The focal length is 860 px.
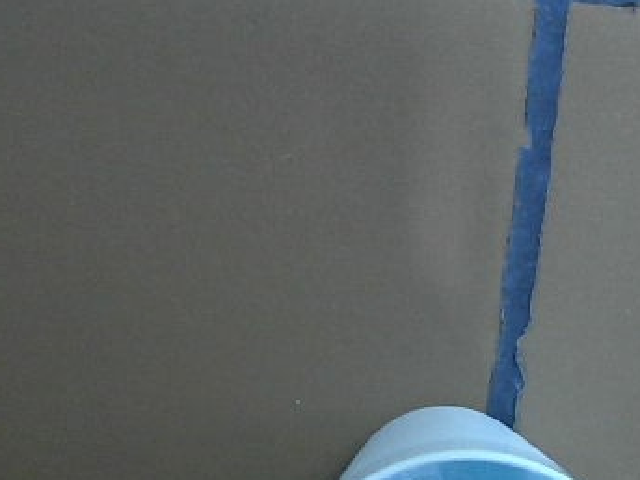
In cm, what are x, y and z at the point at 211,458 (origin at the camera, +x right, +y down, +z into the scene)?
(-3.1, 6.3, 25.0)

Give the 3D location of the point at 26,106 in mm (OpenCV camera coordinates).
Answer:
(-81, -37, 250)

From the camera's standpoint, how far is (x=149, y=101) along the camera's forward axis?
247mm

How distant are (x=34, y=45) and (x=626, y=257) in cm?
17.7

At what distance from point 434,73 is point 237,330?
0.092 m

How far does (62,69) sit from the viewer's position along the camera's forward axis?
249mm

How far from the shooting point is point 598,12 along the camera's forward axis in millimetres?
236

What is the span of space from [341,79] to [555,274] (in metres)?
0.082

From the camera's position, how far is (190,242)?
0.814ft

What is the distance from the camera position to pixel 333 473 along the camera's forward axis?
0.812 ft

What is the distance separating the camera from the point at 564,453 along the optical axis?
9.54 inches

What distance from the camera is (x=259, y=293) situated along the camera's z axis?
24.7 cm

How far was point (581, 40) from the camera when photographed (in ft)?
0.778

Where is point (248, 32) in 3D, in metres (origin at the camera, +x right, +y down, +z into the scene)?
(-0.020, -0.058, 0.244)

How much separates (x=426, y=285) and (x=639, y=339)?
0.207 feet

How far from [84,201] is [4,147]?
0.027 m

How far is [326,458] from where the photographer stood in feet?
0.812

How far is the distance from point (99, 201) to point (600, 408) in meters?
0.154
